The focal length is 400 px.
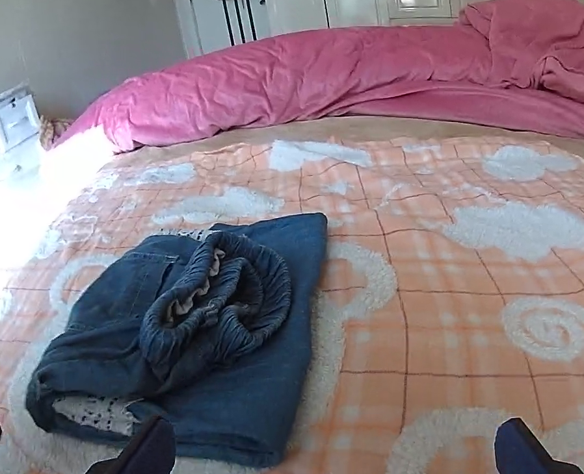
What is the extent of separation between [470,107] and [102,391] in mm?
710

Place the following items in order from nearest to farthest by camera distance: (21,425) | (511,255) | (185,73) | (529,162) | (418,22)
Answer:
(21,425) < (511,255) < (529,162) < (185,73) < (418,22)

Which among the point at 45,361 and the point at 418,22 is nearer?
the point at 45,361

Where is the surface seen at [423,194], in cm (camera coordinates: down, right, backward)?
(-4.8, 13.6, -40.5)

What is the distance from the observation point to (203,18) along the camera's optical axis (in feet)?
10.172

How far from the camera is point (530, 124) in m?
0.605

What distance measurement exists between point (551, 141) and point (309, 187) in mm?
434

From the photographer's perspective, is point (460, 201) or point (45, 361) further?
point (460, 201)

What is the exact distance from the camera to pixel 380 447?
173mm

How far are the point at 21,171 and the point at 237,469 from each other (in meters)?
1.764

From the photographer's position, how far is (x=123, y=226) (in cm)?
50.0

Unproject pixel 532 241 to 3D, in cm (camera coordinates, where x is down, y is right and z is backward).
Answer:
(-0.4, 21.0, -30.6)

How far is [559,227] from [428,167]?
0.613 feet

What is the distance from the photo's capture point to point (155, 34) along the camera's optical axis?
9.333 feet

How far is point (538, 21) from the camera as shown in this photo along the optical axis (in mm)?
652

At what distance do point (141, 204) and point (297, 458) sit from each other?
1.532 feet

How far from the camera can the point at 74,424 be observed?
21.0cm

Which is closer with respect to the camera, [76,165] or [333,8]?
[76,165]

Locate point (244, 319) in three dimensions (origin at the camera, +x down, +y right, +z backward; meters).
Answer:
(0.052, -0.031, -0.247)

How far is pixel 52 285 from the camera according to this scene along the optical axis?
0.409 metres

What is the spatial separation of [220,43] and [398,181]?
3.335 metres

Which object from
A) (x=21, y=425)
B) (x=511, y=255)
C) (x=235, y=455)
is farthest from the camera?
(x=511, y=255)

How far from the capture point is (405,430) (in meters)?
0.179
